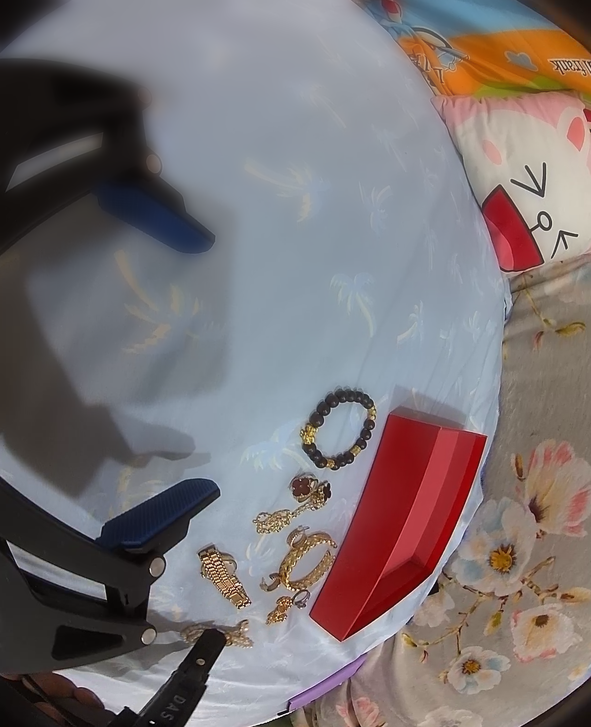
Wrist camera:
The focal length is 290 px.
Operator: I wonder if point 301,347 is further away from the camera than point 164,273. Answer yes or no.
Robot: Yes
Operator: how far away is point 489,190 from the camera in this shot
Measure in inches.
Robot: 12.4
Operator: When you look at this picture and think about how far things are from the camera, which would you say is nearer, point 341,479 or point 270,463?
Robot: point 270,463
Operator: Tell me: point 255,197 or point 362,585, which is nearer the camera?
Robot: point 255,197
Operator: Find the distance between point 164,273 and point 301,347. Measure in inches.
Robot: 3.3
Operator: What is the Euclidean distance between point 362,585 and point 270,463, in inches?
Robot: 6.3
